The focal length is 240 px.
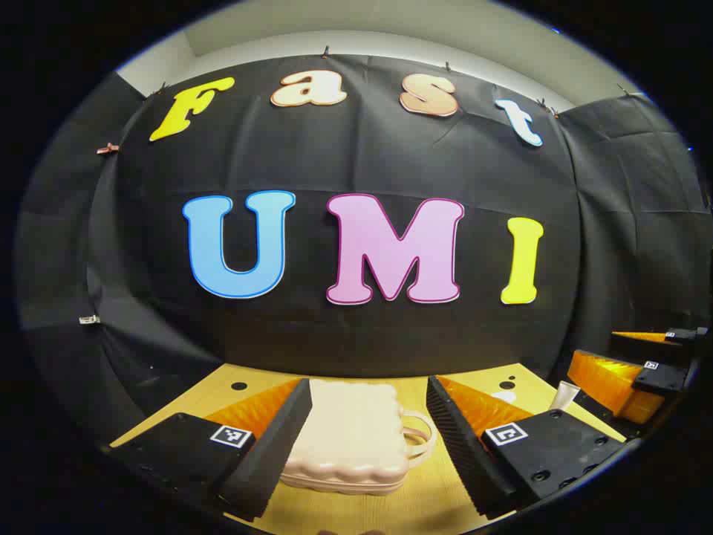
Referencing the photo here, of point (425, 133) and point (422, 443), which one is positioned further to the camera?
point (425, 133)

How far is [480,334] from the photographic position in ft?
2.11

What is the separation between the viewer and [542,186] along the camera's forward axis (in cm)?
61.3

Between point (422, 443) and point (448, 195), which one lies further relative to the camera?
point (448, 195)

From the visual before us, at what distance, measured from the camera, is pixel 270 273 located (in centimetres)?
59.3

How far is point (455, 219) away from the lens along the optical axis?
0.60 meters

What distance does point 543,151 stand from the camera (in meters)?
0.62

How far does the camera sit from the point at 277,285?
0.61m

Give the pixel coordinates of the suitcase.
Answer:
(348, 437)

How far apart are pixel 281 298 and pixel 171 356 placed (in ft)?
1.66

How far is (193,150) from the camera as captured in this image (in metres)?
0.59

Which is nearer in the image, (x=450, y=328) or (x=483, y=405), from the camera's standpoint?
(x=483, y=405)

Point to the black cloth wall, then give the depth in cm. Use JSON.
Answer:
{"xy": [368, 163], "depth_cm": 60.4}

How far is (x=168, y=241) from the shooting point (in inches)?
23.15

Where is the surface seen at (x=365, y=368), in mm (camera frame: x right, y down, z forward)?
(23, 345, 654)

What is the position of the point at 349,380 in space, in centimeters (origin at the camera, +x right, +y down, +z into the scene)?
(-2.5, 39.4, 65.3)

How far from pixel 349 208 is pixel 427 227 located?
0.21 m

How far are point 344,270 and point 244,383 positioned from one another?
51.0cm

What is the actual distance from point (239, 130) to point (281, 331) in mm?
748
